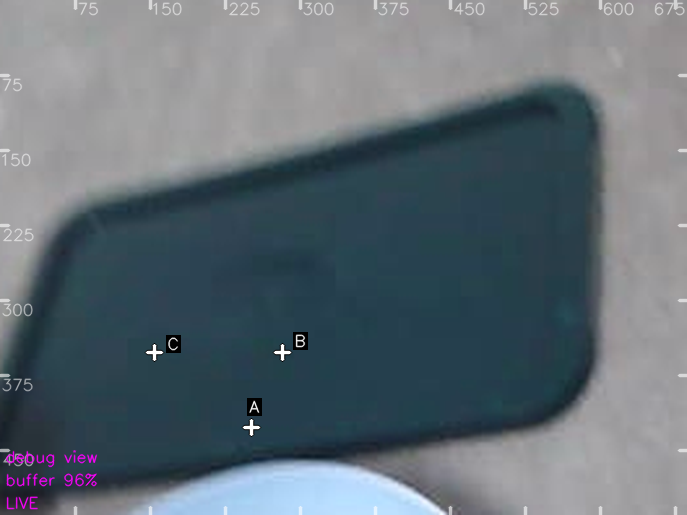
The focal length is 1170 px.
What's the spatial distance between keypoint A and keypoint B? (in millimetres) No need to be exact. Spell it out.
thirty-three millimetres
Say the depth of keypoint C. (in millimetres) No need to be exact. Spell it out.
four hundred eighty-six millimetres
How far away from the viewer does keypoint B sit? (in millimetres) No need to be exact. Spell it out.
four hundred fifty-three millimetres
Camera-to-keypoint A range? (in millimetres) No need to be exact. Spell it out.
four hundred thirty-seven millimetres
